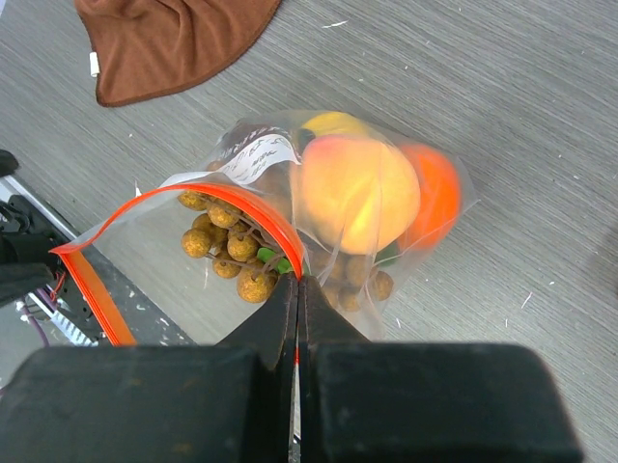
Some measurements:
Let me know the depth of pixel (94, 88). Measure in m. Roughly is fine. Digits only. -> 0.47
If I'm looking through this camera, how far away is pixel (250, 327), in m? Roughly is fine. Digits only. -> 0.09
Tell me: pixel (128, 288) or pixel (555, 118), which is nearer the camera? -> pixel (555, 118)
How far away from the viewer does pixel (455, 156) sit, in m? Roughly is fine. Digits only. -> 0.34
So how far is pixel (555, 118) from pixel (455, 156), in m? Roughly is fine. Digits only. -> 0.08
Depth estimate for pixel (604, 248), please. Measure in m. Roughly is fine. Digits only. -> 0.31
From where this photo was taken, how far away is pixel (513, 267), in m? Roughly is fine. Digits only. -> 0.33
